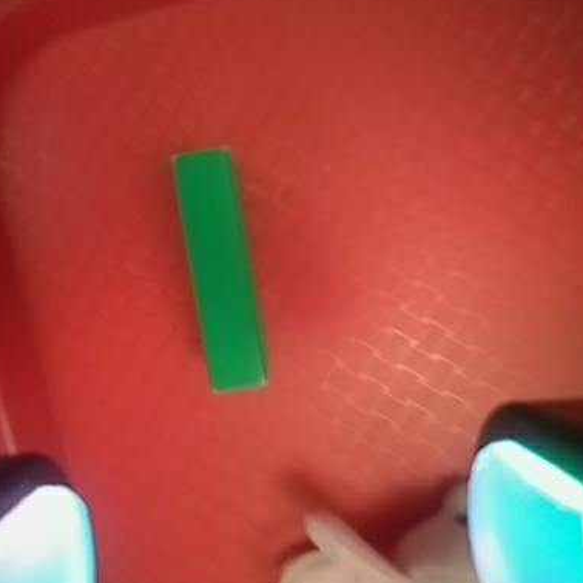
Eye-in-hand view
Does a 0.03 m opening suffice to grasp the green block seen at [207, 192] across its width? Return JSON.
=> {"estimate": true}
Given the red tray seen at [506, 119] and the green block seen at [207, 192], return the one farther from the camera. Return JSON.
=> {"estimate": "red tray"}
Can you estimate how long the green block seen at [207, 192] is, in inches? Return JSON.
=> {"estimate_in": 2.4}
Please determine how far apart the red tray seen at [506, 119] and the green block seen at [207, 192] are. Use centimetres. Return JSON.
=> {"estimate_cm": 9.7}
